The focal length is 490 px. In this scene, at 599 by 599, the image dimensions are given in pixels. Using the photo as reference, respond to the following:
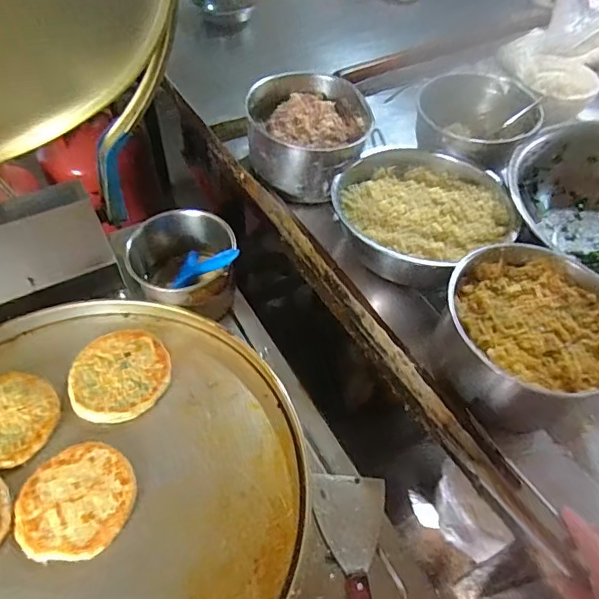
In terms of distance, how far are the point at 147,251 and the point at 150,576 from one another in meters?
0.420

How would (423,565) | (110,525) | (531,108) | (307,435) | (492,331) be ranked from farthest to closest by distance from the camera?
(423,565), (531,108), (307,435), (492,331), (110,525)

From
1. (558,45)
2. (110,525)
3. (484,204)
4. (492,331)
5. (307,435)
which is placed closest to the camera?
(110,525)

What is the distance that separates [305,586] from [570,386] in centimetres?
37.8

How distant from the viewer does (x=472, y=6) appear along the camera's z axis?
137.8cm

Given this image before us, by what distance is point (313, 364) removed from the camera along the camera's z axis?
1513 millimetres

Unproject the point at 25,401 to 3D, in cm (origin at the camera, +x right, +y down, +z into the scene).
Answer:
(-33.9, 12.6, 61.2)

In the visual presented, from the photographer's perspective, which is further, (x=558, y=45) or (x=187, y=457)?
(x=558, y=45)

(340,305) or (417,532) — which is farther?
(417,532)

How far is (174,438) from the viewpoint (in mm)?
616

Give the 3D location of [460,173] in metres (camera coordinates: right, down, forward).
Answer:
(0.256, -0.200, 0.785)

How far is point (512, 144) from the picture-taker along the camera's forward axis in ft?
2.547

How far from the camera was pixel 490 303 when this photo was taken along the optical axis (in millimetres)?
616

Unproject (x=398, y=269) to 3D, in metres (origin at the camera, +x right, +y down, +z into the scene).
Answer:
(0.147, -0.044, 0.730)

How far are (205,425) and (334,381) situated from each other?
2.946 feet

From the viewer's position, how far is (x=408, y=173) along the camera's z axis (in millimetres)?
808

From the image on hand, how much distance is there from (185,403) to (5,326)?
270mm

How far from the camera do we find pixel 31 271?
1.516 m

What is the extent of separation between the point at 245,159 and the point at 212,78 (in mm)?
459

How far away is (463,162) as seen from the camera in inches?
30.73

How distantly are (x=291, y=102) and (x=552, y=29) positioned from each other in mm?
673

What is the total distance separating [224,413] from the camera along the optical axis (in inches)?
25.04

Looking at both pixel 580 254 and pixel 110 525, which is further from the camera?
pixel 580 254
